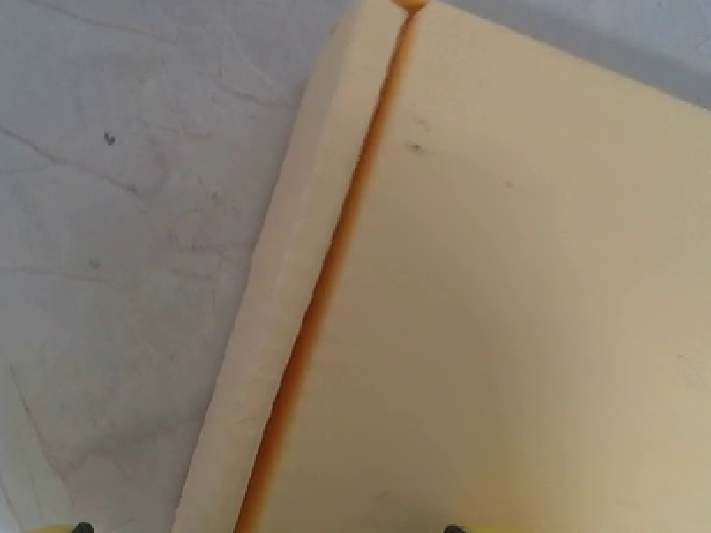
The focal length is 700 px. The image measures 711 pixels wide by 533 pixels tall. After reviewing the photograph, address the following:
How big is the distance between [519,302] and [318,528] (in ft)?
0.140

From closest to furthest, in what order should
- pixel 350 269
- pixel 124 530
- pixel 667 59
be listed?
1. pixel 350 269
2. pixel 124 530
3. pixel 667 59

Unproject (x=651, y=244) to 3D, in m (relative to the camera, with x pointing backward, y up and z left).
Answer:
(-0.108, 0.003, -0.043)

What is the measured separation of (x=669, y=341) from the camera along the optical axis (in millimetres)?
109

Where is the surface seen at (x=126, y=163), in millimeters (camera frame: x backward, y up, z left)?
(-118, 18, 40)

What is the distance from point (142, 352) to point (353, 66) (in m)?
0.061

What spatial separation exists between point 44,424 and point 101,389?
1.2 cm

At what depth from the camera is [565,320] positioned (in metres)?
0.105

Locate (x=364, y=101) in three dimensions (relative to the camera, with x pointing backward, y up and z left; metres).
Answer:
(-0.096, 0.022, -0.001)

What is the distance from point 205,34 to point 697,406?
0.100 metres

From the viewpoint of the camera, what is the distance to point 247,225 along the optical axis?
12.4 centimetres

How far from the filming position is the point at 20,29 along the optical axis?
11.2 cm

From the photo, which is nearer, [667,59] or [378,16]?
[378,16]

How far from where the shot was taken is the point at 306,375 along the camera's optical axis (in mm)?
94

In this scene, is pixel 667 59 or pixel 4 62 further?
pixel 667 59

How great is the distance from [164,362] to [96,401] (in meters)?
0.014

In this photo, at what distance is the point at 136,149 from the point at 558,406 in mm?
80

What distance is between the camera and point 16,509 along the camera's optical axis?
11.3 centimetres

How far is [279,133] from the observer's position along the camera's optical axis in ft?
0.410

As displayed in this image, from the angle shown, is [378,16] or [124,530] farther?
[124,530]

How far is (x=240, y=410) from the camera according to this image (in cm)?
9.4

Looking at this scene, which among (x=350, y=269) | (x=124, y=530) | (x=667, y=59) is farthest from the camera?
(x=667, y=59)

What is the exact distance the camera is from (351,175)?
0.096 metres
